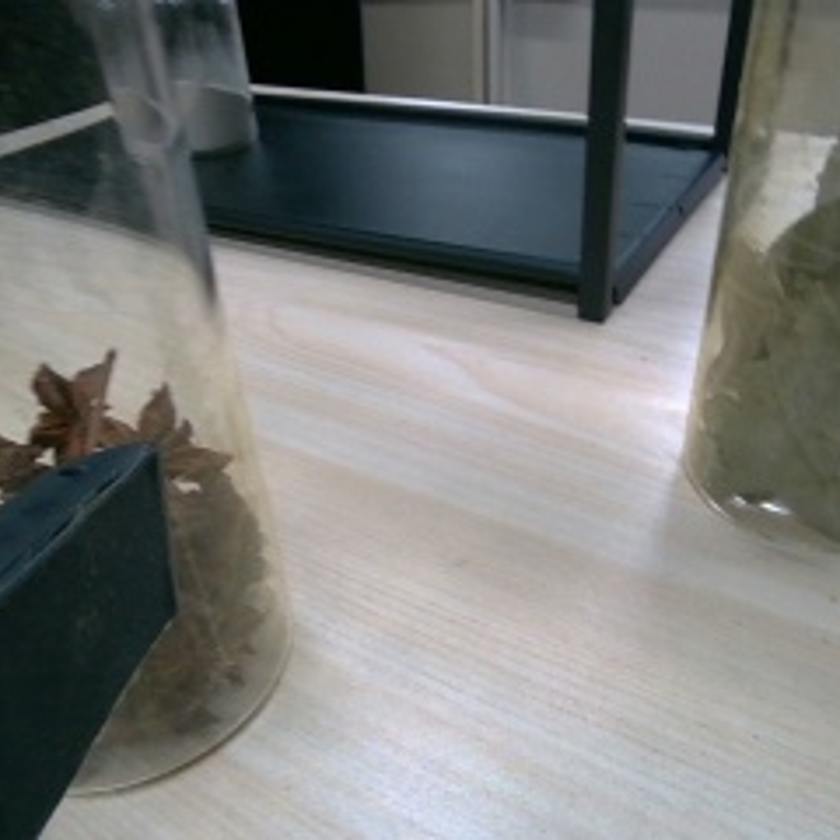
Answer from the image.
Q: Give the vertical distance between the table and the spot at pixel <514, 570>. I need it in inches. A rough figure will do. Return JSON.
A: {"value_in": 0}
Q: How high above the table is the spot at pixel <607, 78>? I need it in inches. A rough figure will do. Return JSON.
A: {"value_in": 3}
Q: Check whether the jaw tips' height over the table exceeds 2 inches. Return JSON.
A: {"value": true}
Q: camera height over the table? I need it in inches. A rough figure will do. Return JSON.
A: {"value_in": 5}
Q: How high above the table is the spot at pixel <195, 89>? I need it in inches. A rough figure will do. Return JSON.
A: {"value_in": 2}
